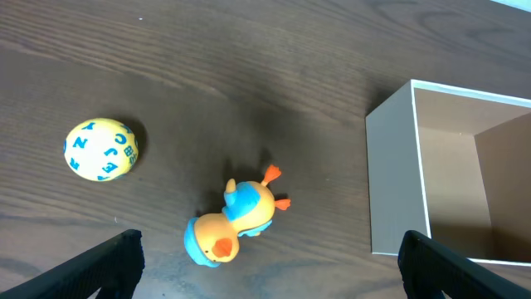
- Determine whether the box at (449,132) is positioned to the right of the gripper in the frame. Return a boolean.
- true
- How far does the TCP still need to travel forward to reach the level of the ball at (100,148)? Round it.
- approx. 6 inches
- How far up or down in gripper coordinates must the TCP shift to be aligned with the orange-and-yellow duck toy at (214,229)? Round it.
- down: 4 inches
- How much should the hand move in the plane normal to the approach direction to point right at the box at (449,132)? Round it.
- right: 11 inches, then down: 3 inches
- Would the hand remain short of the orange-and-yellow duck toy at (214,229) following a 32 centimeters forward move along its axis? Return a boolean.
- false
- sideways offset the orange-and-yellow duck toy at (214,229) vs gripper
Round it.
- left: 2 inches
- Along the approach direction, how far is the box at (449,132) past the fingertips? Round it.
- approx. 12 inches
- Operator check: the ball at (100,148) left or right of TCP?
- left
